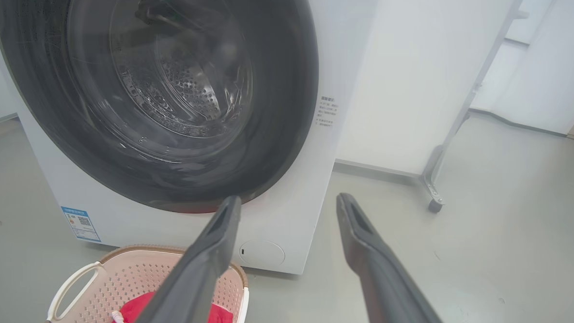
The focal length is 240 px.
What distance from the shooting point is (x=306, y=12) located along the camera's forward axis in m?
0.268

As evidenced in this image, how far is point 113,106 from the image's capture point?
0.416 m

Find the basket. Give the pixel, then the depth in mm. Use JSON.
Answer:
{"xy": [135, 272], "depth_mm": 470}

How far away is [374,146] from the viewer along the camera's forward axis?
102.5 centimetres

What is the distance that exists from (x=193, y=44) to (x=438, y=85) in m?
0.861

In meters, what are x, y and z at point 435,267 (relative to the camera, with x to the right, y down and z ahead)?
(0.441, 0.316, 0.683)

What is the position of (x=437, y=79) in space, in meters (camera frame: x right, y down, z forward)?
(0.535, -0.293, 0.869)

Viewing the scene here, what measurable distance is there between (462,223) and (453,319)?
43.5 centimetres

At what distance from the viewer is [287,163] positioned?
0.366 metres

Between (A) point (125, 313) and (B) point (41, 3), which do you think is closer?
(B) point (41, 3)

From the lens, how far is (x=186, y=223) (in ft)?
1.694

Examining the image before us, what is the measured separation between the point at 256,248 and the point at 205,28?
0.434 m

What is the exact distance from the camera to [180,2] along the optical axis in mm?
339

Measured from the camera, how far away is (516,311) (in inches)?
22.72

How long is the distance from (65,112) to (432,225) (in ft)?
3.438

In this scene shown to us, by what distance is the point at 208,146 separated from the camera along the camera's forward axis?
0.445 m

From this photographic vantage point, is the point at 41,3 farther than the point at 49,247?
No
